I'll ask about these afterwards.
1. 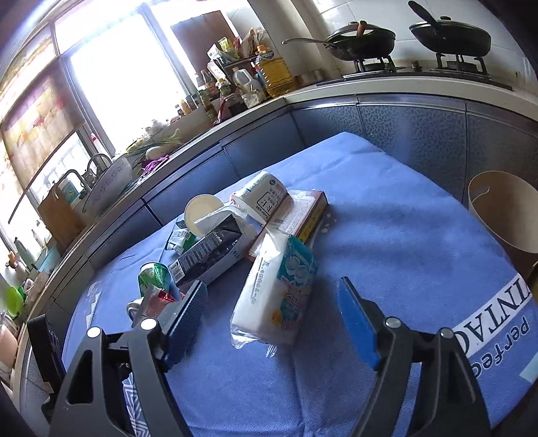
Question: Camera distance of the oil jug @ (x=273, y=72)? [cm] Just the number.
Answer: 90.2

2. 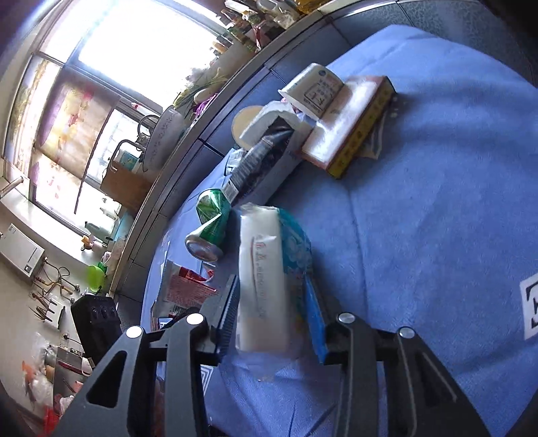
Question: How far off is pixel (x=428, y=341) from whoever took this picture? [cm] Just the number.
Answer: 8.1

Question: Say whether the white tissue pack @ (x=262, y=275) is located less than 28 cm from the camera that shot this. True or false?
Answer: True

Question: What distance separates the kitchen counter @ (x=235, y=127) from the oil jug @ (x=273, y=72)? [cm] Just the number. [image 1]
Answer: 49.6

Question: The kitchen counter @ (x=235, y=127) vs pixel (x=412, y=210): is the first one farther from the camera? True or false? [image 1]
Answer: True

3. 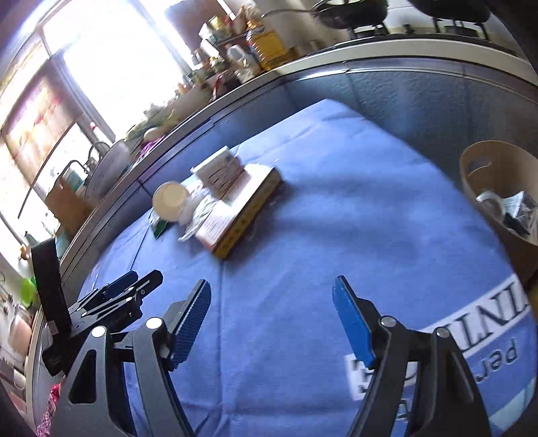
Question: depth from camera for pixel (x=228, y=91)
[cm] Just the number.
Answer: 99.2

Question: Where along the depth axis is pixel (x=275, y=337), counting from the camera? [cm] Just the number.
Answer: 15.0

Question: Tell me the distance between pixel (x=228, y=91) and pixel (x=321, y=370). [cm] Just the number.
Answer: 129.2

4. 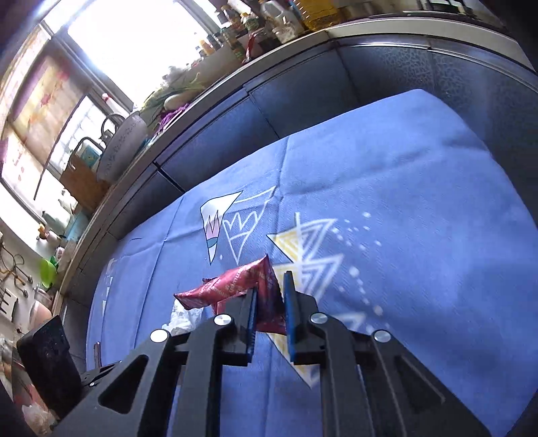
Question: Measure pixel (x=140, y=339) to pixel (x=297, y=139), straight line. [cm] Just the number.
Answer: 40.5

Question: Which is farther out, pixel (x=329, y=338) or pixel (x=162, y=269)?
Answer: pixel (x=162, y=269)

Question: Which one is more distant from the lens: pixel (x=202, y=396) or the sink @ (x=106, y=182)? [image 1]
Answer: sink @ (x=106, y=182)

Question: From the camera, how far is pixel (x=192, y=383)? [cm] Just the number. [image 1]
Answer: 17.9

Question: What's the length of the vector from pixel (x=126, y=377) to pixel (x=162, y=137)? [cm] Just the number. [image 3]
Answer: 107.3

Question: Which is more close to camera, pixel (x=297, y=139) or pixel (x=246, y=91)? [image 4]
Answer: pixel (x=297, y=139)

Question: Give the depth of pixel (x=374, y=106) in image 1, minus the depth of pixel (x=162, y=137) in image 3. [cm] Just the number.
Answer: -39.3

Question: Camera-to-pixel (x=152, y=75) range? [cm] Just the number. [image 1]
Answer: 92.2

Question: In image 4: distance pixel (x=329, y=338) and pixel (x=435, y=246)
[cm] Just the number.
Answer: 10.7

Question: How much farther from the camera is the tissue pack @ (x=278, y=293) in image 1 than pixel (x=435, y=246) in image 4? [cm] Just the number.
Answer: 5.4

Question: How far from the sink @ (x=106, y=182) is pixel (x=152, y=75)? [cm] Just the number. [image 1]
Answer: 90.3

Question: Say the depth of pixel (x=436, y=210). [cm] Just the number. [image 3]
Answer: 12.7

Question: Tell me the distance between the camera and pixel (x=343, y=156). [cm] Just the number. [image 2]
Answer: 17.2

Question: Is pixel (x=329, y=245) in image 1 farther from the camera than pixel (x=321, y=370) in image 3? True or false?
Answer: True

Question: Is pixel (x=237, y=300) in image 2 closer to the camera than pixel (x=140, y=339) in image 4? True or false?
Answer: True

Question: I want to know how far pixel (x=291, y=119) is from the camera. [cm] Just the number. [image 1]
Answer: 88.0

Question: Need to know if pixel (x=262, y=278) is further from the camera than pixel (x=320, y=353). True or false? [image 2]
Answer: True

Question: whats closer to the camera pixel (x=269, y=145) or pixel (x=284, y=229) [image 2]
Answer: pixel (x=284, y=229)

